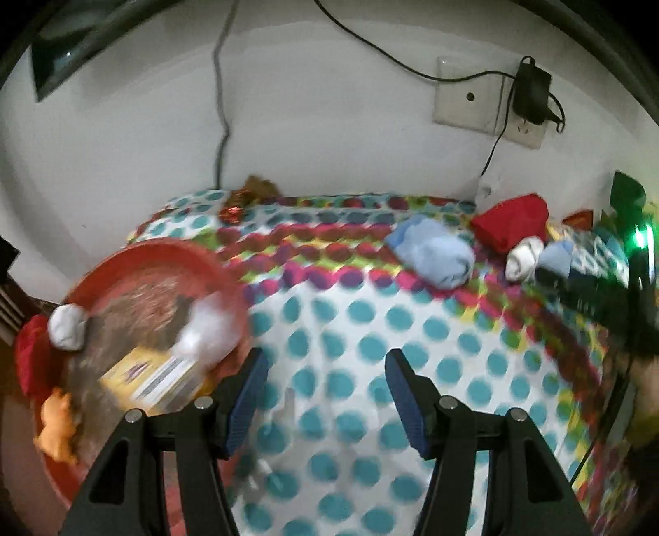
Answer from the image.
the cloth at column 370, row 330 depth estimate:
21.1 centimeters
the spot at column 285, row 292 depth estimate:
23.4 centimeters
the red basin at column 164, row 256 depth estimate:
25.6 centimeters
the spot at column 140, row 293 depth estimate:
24.9 centimeters
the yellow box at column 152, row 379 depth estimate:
13.5 centimeters
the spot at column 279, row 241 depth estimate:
27.8 centimeters
